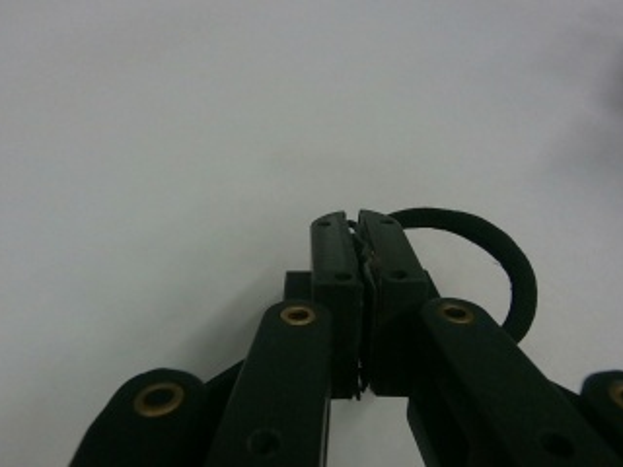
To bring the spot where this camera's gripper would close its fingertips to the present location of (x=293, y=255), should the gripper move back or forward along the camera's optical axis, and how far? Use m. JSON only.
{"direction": "forward", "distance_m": 0.047}

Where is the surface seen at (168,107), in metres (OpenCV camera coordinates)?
(-0.067, -0.059, 0.199)

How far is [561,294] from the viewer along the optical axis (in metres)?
0.164

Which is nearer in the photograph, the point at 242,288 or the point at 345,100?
the point at 242,288

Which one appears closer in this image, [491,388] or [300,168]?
[491,388]

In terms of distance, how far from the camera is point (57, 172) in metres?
0.170

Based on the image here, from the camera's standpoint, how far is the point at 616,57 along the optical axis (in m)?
0.271

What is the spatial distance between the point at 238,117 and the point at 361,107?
0.204ft

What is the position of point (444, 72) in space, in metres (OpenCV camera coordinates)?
(0.076, -0.092, 0.241)

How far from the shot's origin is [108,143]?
182 millimetres

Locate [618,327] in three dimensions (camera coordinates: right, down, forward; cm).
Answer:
(11.6, 3.6, 15.8)

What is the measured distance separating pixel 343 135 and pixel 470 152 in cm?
6.2

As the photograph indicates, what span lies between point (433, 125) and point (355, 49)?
0.230 ft

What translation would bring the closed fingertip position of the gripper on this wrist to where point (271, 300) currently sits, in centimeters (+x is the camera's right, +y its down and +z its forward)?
(-2.4, 1.6, 3.5)

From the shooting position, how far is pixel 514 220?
18.3 cm

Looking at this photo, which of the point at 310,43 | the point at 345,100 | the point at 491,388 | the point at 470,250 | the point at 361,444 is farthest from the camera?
the point at 310,43

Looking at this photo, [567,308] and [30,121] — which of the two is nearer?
[567,308]

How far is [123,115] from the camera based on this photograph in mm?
193

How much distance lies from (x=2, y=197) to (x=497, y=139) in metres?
0.221

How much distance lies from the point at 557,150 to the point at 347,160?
0.363 feet

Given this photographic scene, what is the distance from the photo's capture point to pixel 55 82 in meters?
0.201

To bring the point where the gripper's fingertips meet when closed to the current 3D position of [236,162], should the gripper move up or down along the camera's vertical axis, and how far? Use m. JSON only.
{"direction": "up", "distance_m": 0.038}

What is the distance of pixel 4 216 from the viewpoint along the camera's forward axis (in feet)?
0.511

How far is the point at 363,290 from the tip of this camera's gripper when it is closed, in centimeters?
3.3

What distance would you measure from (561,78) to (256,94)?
7.20 inches

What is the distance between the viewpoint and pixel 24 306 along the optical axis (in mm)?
138

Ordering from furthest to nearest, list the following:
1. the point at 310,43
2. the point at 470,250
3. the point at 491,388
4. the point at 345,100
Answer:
the point at 310,43
the point at 345,100
the point at 470,250
the point at 491,388
